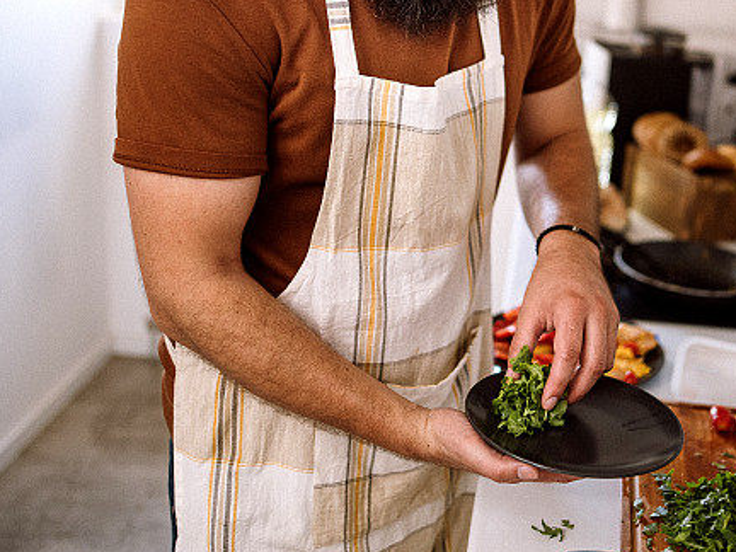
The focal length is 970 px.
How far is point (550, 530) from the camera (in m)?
1.10
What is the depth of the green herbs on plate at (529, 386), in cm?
104.7
